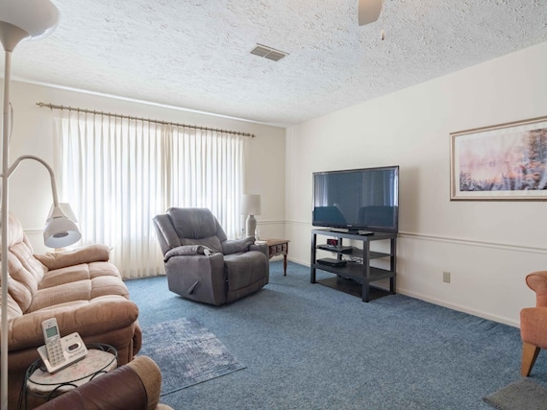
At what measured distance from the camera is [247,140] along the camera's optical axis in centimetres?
500

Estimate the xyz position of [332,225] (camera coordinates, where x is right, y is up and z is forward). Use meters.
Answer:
(0.79, -0.27, 3.93)

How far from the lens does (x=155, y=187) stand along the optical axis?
13.7 ft

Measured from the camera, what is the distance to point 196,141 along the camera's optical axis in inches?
177

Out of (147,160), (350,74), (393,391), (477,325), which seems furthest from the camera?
(147,160)

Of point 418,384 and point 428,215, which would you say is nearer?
point 418,384

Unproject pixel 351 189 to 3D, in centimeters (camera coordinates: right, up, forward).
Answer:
(99, 19, 367)

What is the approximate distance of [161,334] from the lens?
2.46 m

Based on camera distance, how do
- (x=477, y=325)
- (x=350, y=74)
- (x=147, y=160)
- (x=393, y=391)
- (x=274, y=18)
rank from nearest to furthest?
(x=393, y=391), (x=274, y=18), (x=477, y=325), (x=350, y=74), (x=147, y=160)

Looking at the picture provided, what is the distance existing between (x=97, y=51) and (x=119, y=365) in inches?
104

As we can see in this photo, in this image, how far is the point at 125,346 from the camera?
1.47 m

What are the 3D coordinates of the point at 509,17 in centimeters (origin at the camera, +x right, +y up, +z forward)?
(171, 136, 210)

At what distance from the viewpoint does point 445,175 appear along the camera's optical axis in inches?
123

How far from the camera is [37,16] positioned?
0.93 meters

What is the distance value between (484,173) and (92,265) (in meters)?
3.94

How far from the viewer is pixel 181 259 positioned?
323 centimetres

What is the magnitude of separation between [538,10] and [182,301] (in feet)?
13.0

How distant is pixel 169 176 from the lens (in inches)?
168

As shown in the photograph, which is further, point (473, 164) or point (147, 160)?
point (147, 160)

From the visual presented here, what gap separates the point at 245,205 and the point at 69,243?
2.94 m

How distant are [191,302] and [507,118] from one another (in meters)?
3.62

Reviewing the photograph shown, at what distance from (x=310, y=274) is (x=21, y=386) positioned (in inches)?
141

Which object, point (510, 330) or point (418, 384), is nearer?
point (418, 384)
